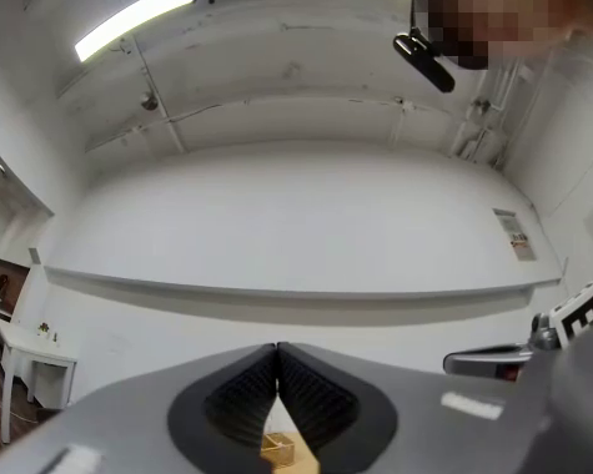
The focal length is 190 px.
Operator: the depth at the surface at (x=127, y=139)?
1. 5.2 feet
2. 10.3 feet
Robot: 1
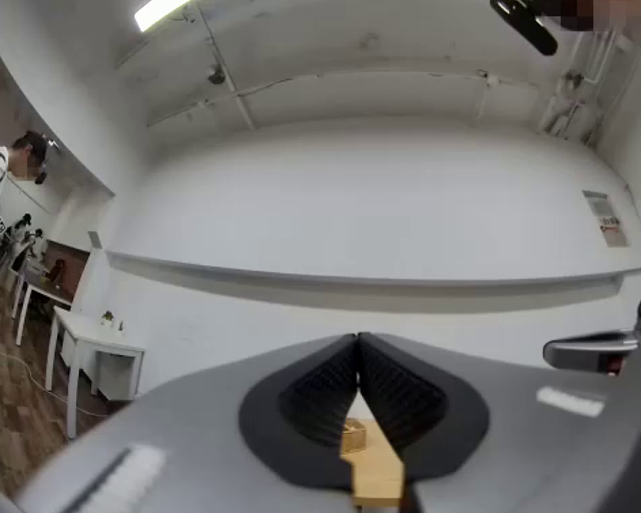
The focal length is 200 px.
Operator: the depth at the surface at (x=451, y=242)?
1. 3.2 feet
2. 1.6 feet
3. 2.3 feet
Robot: 1
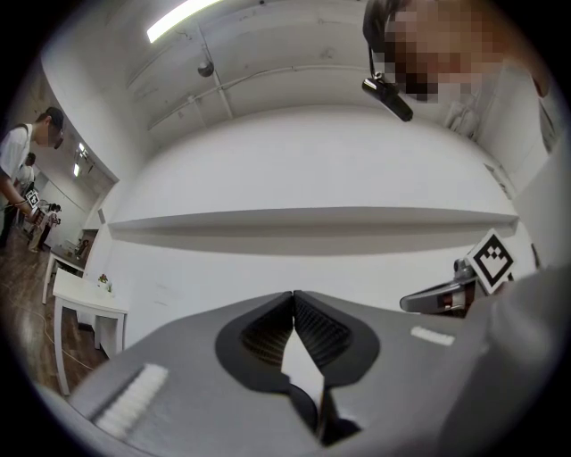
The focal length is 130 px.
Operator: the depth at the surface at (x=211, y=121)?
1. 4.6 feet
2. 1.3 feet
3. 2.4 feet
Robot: 1
